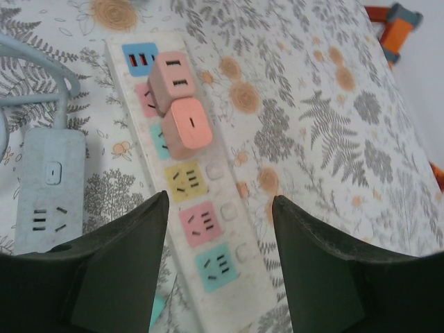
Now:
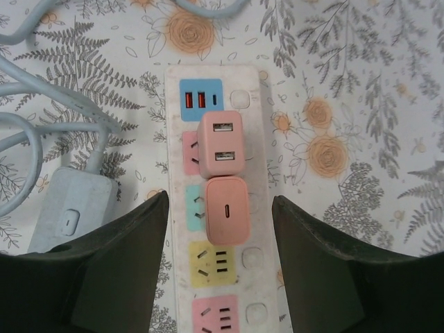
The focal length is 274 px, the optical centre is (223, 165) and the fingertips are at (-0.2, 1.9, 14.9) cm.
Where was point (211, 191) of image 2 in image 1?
[176, 109]
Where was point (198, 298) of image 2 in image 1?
[183, 210]
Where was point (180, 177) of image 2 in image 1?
[142, 120]
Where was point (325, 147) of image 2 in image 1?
[241, 91]
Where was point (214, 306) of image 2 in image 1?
[196, 213]
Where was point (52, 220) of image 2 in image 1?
[36, 175]
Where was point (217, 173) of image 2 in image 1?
[177, 96]
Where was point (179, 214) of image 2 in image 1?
[149, 148]
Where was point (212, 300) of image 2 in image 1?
[194, 209]
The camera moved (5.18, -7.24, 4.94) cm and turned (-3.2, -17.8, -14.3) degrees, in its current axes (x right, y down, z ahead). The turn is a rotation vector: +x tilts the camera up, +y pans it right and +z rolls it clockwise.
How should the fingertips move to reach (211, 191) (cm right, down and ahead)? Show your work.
Same point in image 1: (176, 109)
Lens distortion: small
Corrected for the turn = (176, 109) rotated by (3.2, 17.8, 14.3) degrees = (278, 93)
Parallax in y = 93 - 191 = -98 px
Pixels from centre = 93 - 165 = -72 px
Depth = (focal length * move down - pixels from centre * move ahead) / parallax = (274 * (-7.24) - (-72) * 4.94) / (-98) = (-1983.76 - (-355.68)) / (-98) = -1628.08 / (-98) = 16.6 cm
Right of the camera = (x - centre x) * depth / focal length = (211 - 223) * 16.6 / 274 = -0.7 cm
Down from the camera = (y - centre y) * depth / focal length = (191 - 165) * 16.6 / 274 = 1.6 cm
Offset = (right, down, depth) - fingertips = (-0.7, 1.6, 16.6) - (-0.2, 1.9, 14.9) = (-0.5, -0.3, 1.7) cm
Between the fingers? maybe
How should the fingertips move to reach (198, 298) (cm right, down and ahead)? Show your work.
Same point in image 1: (183, 210)
Lens distortion: small
Corrected for the turn = (183, 210) rotated by (3.2, 17.8, 14.3) degrees = (260, 194)
Parallax in y = 194 - 298 = -104 px
Pixels from centre = 194 - 165 = 29 px
Depth = (focal length * move down - pixels from centre * move ahead) / parallax = (274 * (-7.24) - 29 * 4.94) / (-104) = (-1983.76 - 143.26) / (-104) = -2127.02 / (-104) = 20.5 cm
Right of the camera = (x - centre x) * depth / focal length = (198 - 223) * 20.5 / 274 = -1.9 cm
Down from the camera = (y - centre y) * depth / focal length = (298 - 165) * 20.5 / 274 = 10.0 cm
Offset = (right, down, depth) - fingertips = (-1.9, 10.0, 20.5) - (-0.2, 1.9, 14.9) = (-1.7, 8.1, 5.6) cm
Between the fingers? no
